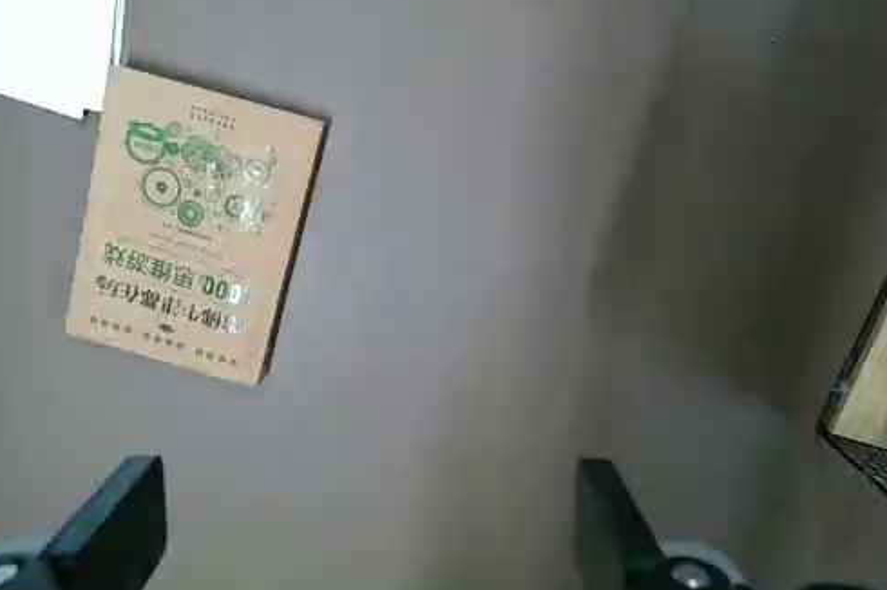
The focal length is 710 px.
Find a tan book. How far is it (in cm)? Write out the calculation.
Pixel: (201, 176)
Edge pixels: (155, 359), (219, 95)
Size in the image = √((219 - 155)² + (359 - 95)²) = 272 px
Real size ≈ 23.0 cm
Distance = focal length × real size / size in the image = 710 × 23.0 / 272 = 60.0 cm
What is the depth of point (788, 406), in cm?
59.2
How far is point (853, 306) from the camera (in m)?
0.570
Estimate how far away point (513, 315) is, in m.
0.585
